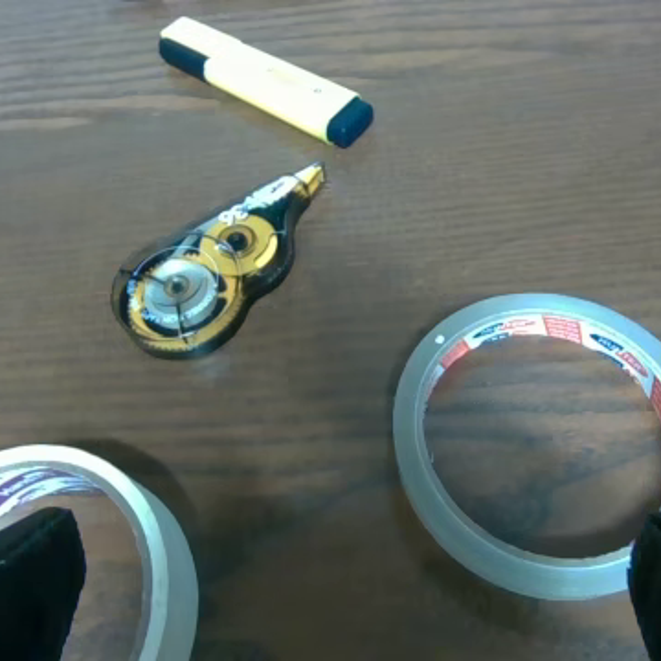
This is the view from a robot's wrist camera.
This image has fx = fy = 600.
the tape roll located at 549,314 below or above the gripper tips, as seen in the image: above
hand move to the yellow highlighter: 2 cm left; 5 cm up; 21 cm forward
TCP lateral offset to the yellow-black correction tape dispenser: 6 cm left
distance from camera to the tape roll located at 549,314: 20 cm
